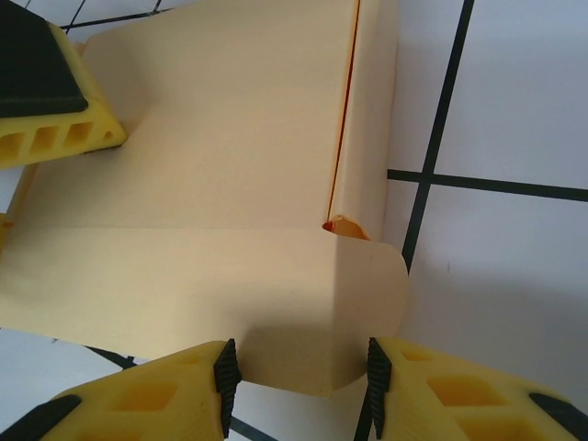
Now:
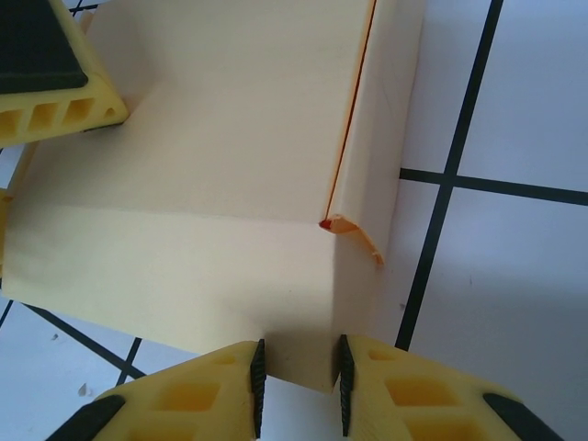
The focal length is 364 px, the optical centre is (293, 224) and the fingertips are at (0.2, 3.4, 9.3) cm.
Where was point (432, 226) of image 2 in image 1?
[413, 220]
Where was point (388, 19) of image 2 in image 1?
[369, 43]
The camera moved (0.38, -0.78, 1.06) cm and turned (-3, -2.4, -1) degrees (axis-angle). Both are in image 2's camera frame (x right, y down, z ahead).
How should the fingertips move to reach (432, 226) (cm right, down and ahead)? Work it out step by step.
In image 1: (413, 220)
Lens distortion: small
Corrected for the turn = (413, 220) rotated by (3, 2.4, 1) degrees = (431, 203)
Disparity in y = 203 - 226 = -23 px
Pixels from centre = 203 - 224 = -21 px
Depth = (focal length * move down - pixels from centre * move ahead) / disparity = (364 * (-0.78) - (-21) * 1.06) / (-23) = (-283.92 - (-22.26)) / (-23) = -261.66 / (-23) = 11.4 cm
Right of the camera = (x - centre x) * depth / focal length = (432 - 293) * 11.4 / 364 = 4.4 cm
Down from the camera = (y - centre y) * depth / focal length = (226 - 224) * 11.4 / 364 = 0.1 cm
Offset = (right, down, depth) - fingertips = (4.4, 0.1, 11.4) - (0.2, 3.4, 9.3) = (4.2, -3.3, 2.1) cm
Between the fingers? no
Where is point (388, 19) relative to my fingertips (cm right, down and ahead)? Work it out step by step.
In image 1: (369, 43)
Lens distortion: small
Corrected for the turn = (369, 43) rotated by (3, 2.4, 1) degrees = (391, 18)
Disparity in x = 391 - 388 = 3 px, too small to triangulate
Estimated depth ≈ 10.3 cm
Right of the camera = (x - centre x) * depth / focal length = (388 - 293) * 10.3 / 364 = 2.7 cm
Down from the camera = (y - centre y) * depth / focal length = (19 - 224) * 10.3 / 364 = -5.8 cm
Offset = (right, down, depth) - fingertips = (2.7, -5.8, 10.3) - (0.2, 3.4, 9.3) = (2.5, -9.2, 1.0) cm
Between the fingers? no
